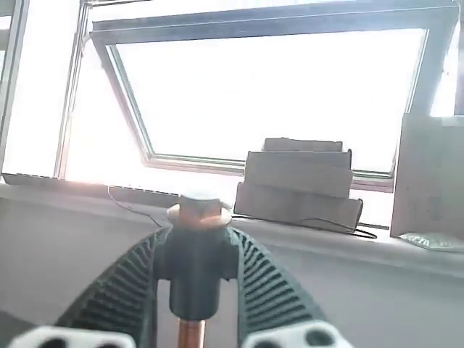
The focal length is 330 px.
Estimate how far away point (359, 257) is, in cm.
44.0
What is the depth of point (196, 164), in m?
0.864
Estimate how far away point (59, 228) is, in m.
0.665
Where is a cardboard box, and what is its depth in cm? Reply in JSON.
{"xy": [258, 201], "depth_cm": 49.9}
